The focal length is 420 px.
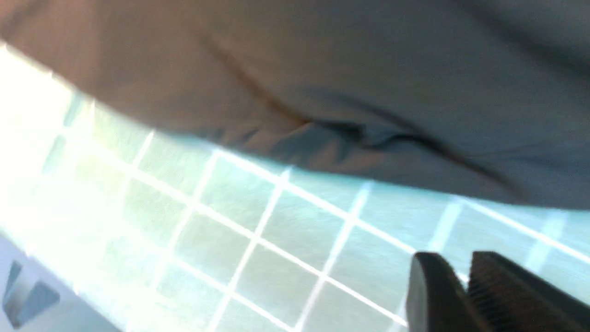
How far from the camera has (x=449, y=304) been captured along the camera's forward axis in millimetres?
85

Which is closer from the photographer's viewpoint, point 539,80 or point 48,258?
point 539,80

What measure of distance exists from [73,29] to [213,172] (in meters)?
0.158

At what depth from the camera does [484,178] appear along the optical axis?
0.768 feet

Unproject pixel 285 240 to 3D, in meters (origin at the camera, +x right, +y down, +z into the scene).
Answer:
(-0.011, 0.041, 0.259)

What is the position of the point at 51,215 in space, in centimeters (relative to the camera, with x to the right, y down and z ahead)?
(-18.1, 3.0, 30.3)

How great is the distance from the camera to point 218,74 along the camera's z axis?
0.278 metres

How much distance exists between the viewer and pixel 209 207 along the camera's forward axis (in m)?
0.273

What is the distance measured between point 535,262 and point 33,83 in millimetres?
360

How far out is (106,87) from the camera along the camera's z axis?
11.81 inches

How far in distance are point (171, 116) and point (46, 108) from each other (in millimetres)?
106

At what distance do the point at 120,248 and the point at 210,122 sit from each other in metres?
0.107

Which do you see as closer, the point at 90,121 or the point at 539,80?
the point at 539,80

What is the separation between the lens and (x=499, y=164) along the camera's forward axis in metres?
0.233

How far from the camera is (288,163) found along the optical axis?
0.262m

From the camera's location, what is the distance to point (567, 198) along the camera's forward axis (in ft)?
0.734

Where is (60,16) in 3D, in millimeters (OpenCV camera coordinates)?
(-183, -118, 316)

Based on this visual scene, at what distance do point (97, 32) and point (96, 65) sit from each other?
0.025 metres

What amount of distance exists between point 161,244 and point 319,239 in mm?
108

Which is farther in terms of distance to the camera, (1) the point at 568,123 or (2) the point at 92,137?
(2) the point at 92,137

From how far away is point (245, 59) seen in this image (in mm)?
274
